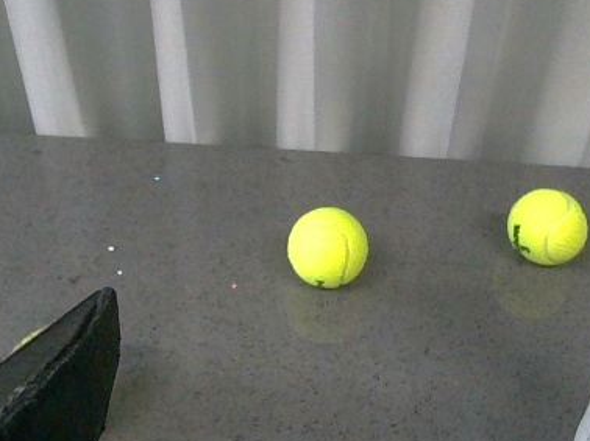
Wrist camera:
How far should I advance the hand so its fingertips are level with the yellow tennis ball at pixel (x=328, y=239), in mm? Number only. 341
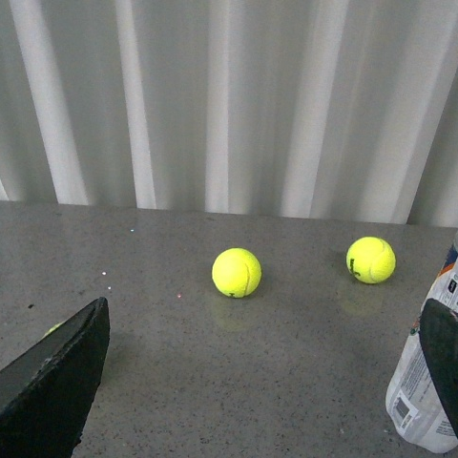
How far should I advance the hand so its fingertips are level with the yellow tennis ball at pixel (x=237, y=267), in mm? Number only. 341
